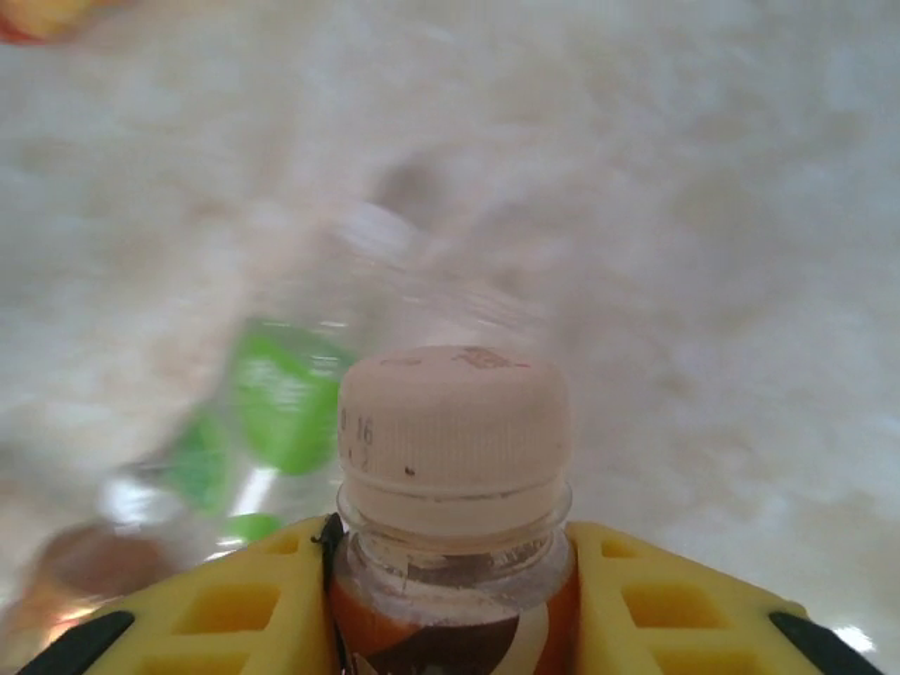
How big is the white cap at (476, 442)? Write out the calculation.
Real span: about 3.1 cm
Endpoints: (339, 442), (571, 442)
Span in the image = 571 - 339 = 232 px
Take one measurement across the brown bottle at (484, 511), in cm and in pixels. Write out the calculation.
Real span: about 3.0 cm
Endpoints: (341, 511), (567, 511)
Span in the image = 567 - 341 = 226 px
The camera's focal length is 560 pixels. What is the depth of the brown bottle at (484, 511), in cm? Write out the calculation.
Distance = focal length * real span / span in the image = 560 * 3.0 / 226 = 7.4 cm
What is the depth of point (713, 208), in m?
0.21
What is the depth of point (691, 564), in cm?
7.5
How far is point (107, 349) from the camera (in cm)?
30.8
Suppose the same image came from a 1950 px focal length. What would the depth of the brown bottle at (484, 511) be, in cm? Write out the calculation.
Distance = focal length * real span / span in the image = 1950 * 3.0 / 226 = 25.9 cm
